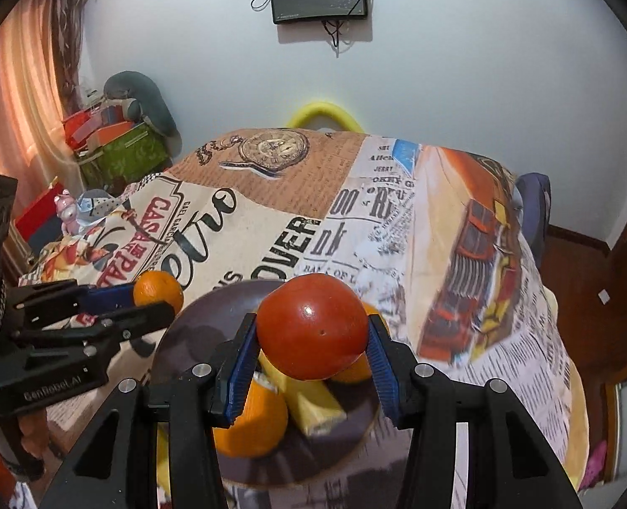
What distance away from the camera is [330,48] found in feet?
2.815

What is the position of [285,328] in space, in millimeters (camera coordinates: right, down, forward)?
(-11, 30, 101)

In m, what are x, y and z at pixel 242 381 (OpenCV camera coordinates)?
(-0.025, 0.044, 0.080)

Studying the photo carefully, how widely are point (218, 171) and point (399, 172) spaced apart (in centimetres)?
30.2

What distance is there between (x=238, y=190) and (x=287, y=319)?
1.054 ft

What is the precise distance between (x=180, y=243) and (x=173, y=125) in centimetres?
134.6

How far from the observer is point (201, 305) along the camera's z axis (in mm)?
235

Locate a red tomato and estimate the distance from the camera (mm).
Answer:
(312, 325), 99 mm

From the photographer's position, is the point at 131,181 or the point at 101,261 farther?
the point at 131,181

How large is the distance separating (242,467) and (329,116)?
1.229m

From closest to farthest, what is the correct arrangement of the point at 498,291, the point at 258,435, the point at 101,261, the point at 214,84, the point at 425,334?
the point at 258,435 < the point at 425,334 < the point at 498,291 < the point at 101,261 < the point at 214,84

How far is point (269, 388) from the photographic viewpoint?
14.8 centimetres

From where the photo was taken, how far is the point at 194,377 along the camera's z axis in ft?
0.232

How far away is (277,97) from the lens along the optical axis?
1.076 m

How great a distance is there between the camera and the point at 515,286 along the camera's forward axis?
0.782ft

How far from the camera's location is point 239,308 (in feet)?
0.794

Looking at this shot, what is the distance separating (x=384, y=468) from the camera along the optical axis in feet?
0.451

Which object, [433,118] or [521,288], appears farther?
[433,118]
